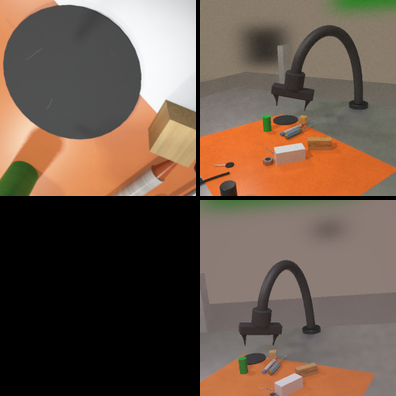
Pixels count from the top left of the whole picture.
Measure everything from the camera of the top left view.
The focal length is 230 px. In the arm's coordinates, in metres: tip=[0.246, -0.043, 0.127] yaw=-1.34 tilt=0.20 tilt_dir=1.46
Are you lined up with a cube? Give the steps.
Cube: pixel (178, 133)
Going straight down, the gripper lands at: (105, 112)
Gap right in the image ≈ 0.048 m
Gap up in the image ≈ 0.003 m
Image right, in the arm's axes = (cos(yaw), sin(yaw)) = (cos(-1.34), sin(-1.34)) = (0.229, -0.973)
Image up, in the arm's axes = (-sin(yaw), cos(yaw)) = (0.973, 0.229)
Move = gap right × image right + gap up × image up = 0.048 × (0.229, -0.973) + 0.003 × (0.973, 0.229) = (0.014, -0.046) m
Goal = tip + move = (0.246, -0.043) + (0.014, -0.046) = (0.260, -0.089) m
Distance to move = √(0.014² + (-0.046)²) = 0.048 m
Lined up (within 0.02 m)? 0.048 ≥ 0.02, so no
